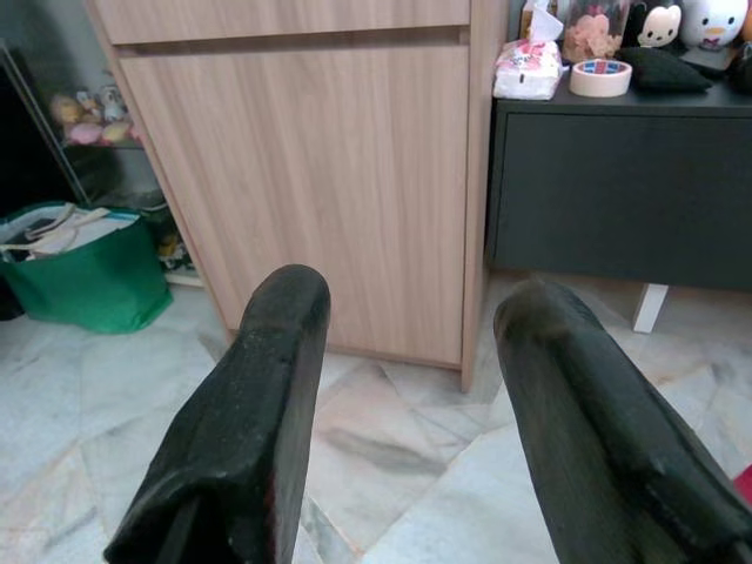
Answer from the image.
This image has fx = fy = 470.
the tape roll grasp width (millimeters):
90
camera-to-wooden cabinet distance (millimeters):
743
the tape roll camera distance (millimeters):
731
